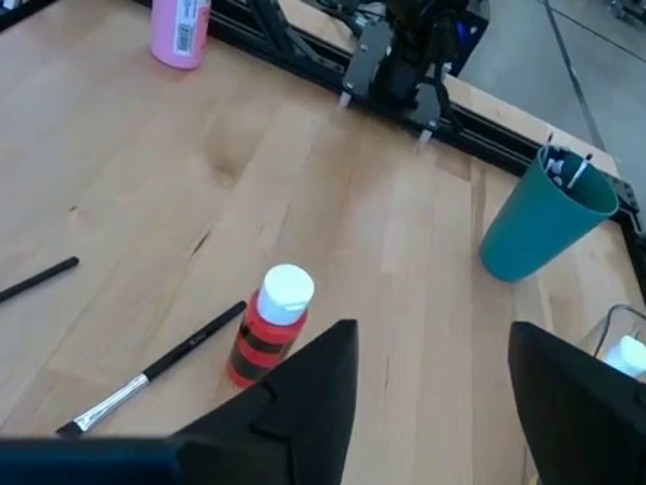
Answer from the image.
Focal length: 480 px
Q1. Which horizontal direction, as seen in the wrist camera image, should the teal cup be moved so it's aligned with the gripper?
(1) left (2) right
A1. 1

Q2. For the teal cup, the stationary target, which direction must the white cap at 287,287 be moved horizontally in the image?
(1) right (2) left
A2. 1

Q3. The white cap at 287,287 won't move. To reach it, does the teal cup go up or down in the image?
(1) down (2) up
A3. 1

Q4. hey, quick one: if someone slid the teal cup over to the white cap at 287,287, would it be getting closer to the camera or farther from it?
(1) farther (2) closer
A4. 2

